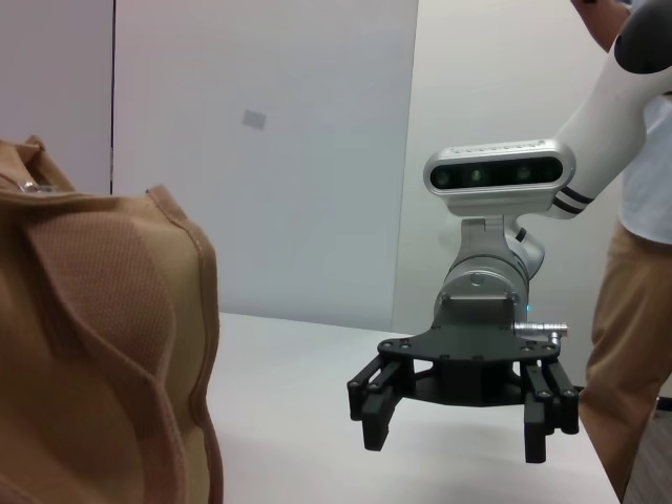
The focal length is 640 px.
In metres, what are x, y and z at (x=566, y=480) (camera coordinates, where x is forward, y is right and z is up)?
(0.477, 0.175, -0.167)

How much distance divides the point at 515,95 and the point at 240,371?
4.766 ft

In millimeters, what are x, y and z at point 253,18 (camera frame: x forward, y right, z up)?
(818, -96, 301)

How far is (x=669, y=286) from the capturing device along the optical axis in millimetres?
1077

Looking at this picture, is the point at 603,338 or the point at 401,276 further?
the point at 401,276

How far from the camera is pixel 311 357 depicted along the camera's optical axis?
2.342ft

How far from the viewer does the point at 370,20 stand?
0.79 meters

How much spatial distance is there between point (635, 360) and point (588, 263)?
941 mm

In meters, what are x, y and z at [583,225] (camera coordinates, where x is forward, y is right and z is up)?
(2.000, 0.789, 0.092)

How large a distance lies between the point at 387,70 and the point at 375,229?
20.0cm

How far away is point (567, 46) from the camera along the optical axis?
179.3 cm

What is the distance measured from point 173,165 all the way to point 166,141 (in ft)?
0.11

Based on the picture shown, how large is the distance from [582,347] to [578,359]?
0.04 meters

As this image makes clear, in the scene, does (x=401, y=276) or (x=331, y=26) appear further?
(x=401, y=276)

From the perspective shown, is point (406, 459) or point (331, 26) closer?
point (406, 459)

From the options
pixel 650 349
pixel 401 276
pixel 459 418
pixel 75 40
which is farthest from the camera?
pixel 401 276

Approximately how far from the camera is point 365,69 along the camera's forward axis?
806 mm

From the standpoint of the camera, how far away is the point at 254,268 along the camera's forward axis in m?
0.88

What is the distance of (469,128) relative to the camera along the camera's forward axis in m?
1.88

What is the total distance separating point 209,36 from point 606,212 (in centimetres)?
153.5

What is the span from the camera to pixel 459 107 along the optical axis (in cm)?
187.0

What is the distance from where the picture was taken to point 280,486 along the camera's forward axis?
44.5cm

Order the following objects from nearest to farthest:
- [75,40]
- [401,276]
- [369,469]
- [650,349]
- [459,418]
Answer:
[369,469] → [459,418] → [75,40] → [650,349] → [401,276]
